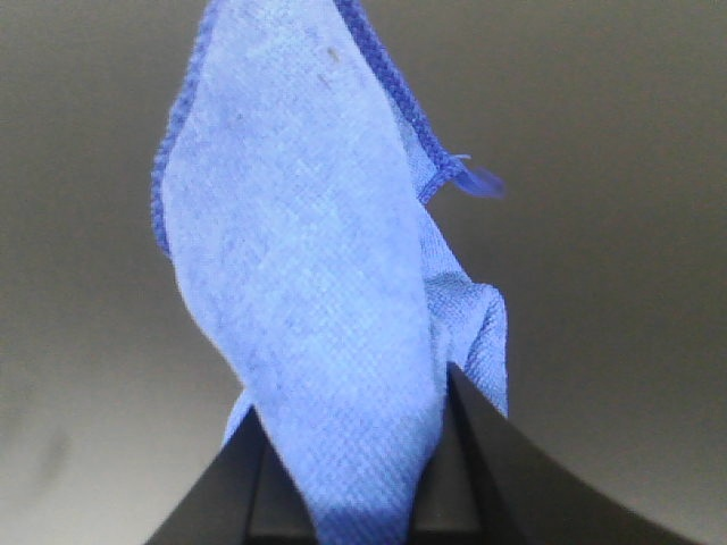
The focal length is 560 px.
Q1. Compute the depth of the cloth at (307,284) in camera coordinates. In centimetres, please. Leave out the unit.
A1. 8.9

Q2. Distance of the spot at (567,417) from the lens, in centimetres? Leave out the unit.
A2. 24.9

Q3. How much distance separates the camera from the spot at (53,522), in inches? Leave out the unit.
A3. 9.8

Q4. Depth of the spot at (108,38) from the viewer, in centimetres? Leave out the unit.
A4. 33.7

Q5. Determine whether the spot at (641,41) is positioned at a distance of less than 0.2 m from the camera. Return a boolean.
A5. false

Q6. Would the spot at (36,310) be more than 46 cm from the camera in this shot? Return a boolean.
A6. false

